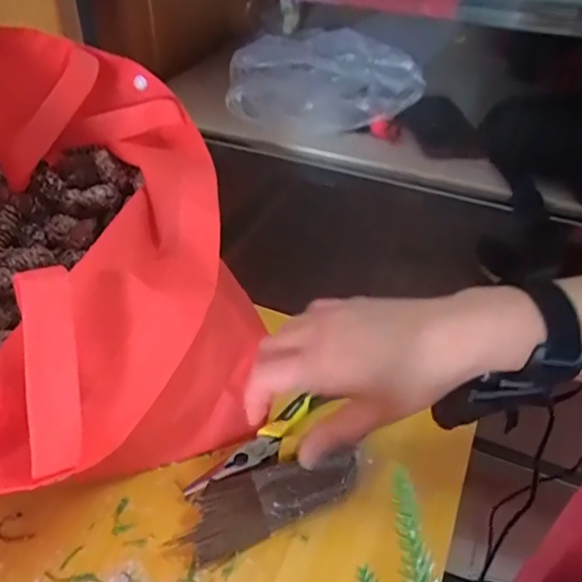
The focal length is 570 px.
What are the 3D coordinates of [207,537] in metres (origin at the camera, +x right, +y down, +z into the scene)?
(-0.051, 0.151, 0.348)

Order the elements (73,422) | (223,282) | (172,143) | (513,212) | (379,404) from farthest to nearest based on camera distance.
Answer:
(513,212) > (172,143) > (223,282) > (379,404) > (73,422)

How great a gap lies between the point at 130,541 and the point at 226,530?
0.064 metres

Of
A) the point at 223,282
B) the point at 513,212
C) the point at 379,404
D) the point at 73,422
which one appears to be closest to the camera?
the point at 73,422

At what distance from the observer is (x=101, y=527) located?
1.203ft

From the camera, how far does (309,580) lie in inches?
14.24

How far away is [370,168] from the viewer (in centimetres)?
66.9

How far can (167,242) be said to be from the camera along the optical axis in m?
0.390

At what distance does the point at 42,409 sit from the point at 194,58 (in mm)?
740

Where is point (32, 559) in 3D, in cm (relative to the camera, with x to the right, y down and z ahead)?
(-16.0, 16.6, 35.0)

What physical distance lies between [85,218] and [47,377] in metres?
0.239

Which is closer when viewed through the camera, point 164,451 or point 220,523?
point 220,523

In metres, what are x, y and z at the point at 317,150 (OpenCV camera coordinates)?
(0.033, -0.173, 0.698)

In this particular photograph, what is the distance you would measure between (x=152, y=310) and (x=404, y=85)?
50.3cm

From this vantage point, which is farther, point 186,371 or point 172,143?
point 172,143

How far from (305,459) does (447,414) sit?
0.089 metres

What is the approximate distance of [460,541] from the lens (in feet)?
2.732

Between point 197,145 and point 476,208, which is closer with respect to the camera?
point 197,145

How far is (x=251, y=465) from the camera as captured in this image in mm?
393

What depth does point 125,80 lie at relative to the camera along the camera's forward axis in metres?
0.512

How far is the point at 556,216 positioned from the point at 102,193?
459mm

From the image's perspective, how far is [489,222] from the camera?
2.133ft

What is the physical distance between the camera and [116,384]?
0.315 metres
